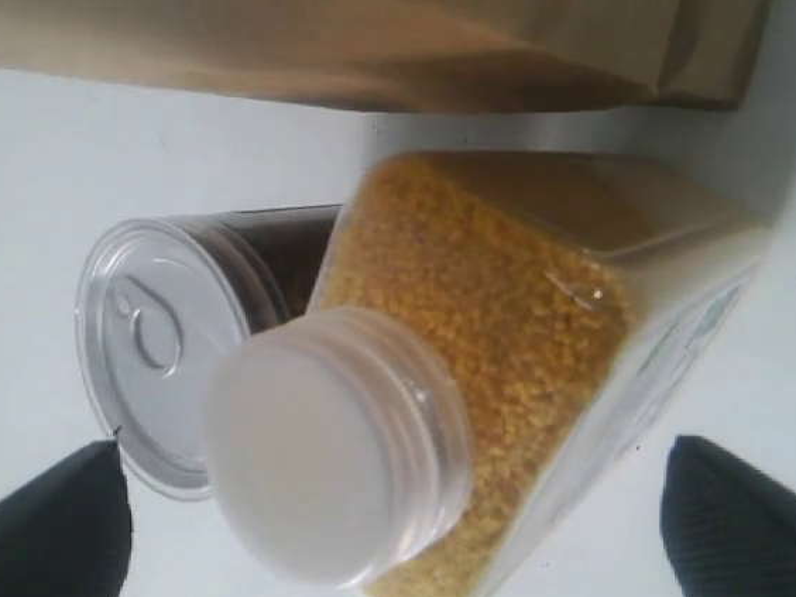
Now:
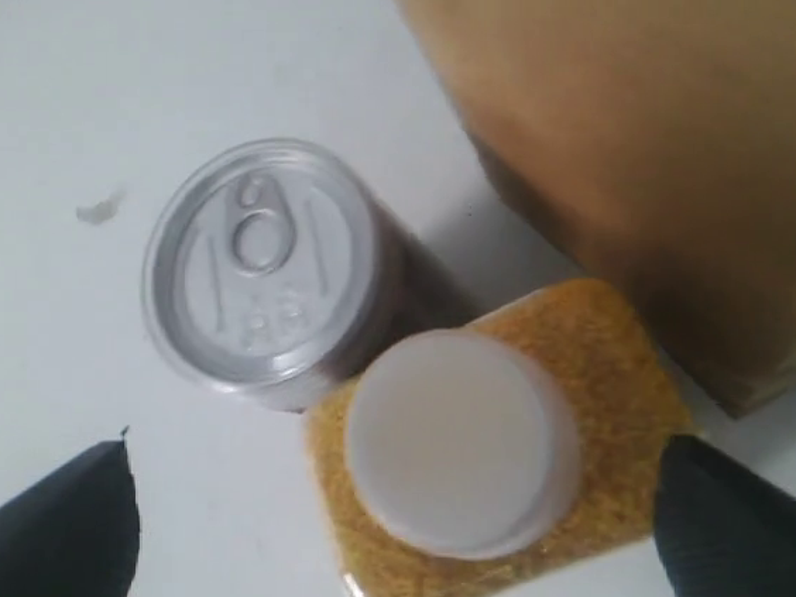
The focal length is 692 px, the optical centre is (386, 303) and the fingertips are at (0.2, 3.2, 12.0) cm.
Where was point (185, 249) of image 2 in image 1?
[123, 390]
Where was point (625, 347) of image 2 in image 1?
[446, 214]
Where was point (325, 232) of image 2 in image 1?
[188, 288]
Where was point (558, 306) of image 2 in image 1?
[368, 216]
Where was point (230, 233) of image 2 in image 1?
[135, 349]
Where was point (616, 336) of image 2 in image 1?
[432, 209]
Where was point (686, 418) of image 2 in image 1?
[542, 246]
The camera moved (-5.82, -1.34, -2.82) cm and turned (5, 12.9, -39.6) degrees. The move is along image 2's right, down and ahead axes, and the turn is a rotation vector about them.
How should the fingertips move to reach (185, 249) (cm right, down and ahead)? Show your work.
Same point in image 1: (123, 390)
Lens distortion: small
Without the rotation = (123, 390) rotated by (-5, -12.9, 39.6) degrees = (-80, 192)
Parallax in x = -80 − 185 = -265 px
Pixels from centre = -80 − 386 = -466 px
Depth = (focal length × move right − pixels from centre × move ahead) ÷ parallax = (692 × (-5.82) − (-466) × (-2.82)) ÷ (-265) = (-4027.44 − 1314.12) ÷ (-265) = -5341.56 ÷ (-265) = 20.2 cm
Right of the camera = (x − centre x) × depth ÷ focal length = (185 − 386) × 20.2 ÷ 692 = -5.9 cm
Down from the camera = (y − centre y) × depth ÷ focal length = (249 − 303) × 20.2 ÷ 692 = -1.6 cm
Offset = (right, down, depth) − fingertips = (-5.9, -1.6, 20.2) − (0.2, 3.2, 12.0) = (-6.1, -4.8, 8.2) cm
Between the fingers? no
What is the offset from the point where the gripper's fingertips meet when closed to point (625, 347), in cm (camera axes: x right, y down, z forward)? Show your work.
Same point in image 1: (446, 214)
Lens distortion: small
Without the rotation = (446, 214) rotated by (-5, -12.9, 39.6) degrees = (324, 277)
Parallax in x = 324 − 625 = -301 px
Pixels from centre = 324 − 386 = -62 px
Depth = (focal length × move right − pixels from centre × move ahead) ÷ parallax = (692 × (-5.82) − (-62) × (-2.82)) ÷ (-301) = (-4027.44 − 174.84) ÷ (-301) = -4202.28 ÷ (-301) = 14.0 cm
Right of the camera = (x − centre x) × depth ÷ focal length = (625 − 386) × 14.0 ÷ 692 = 4.8 cm
Down from the camera = (y − centre y) × depth ÷ focal length = (347 − 303) × 14.0 ÷ 692 = 0.9 cm
Offset = (right, down, depth) − fingertips = (4.8, 0.9, 14.0) − (0.2, 3.2, 12.0) = (4.6, -2.3, 2.0) cm
Between the fingers? no
